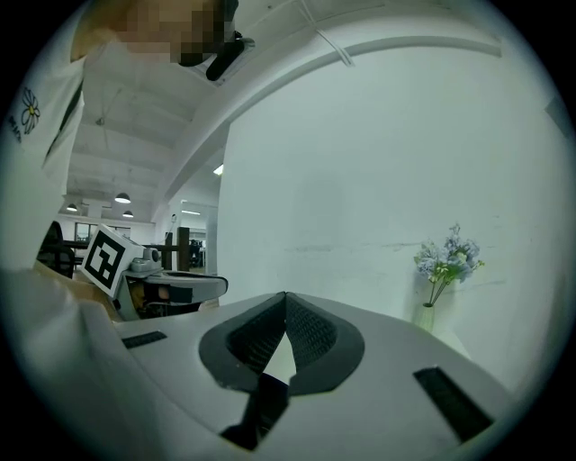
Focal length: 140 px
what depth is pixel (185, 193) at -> 328.9 centimeters
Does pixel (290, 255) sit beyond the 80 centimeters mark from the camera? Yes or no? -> no
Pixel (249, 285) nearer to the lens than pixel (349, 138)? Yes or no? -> no
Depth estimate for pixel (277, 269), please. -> 56.4 centimeters
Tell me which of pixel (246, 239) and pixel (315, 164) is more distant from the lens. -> pixel (246, 239)
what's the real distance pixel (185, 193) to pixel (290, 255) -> 418.6 centimeters
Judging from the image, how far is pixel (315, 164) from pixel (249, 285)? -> 64.6 centimeters
